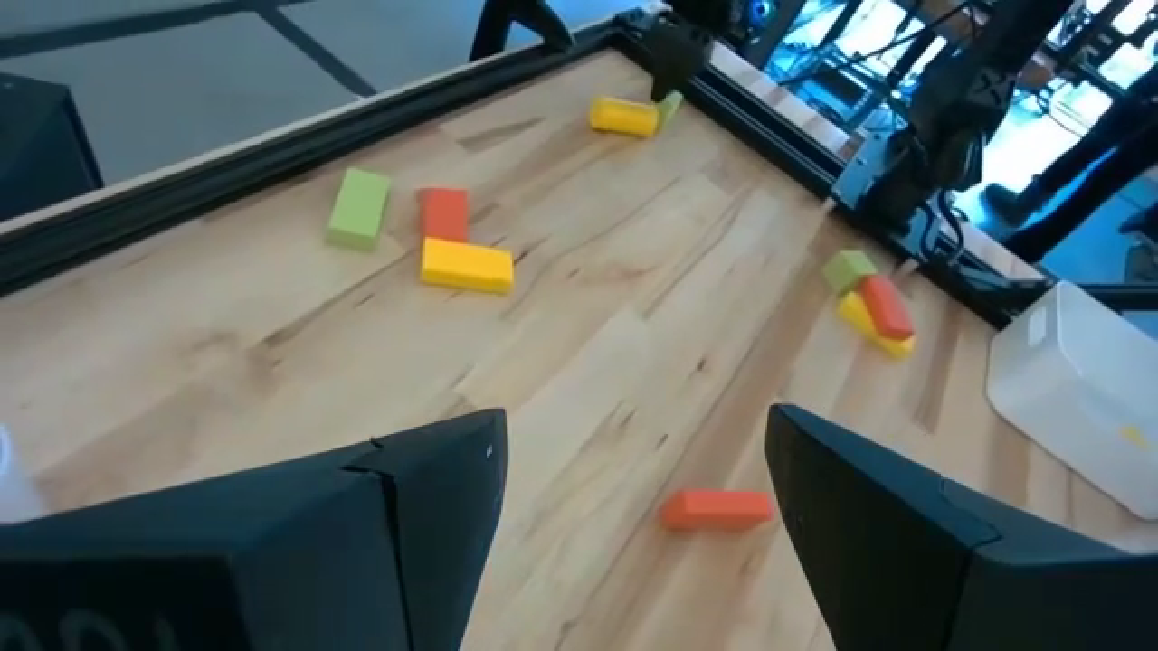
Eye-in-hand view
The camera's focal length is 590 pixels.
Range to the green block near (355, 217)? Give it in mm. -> 384 millimetres
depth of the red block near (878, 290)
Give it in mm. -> 532 millimetres
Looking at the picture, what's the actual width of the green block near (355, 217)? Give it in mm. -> 31 millimetres
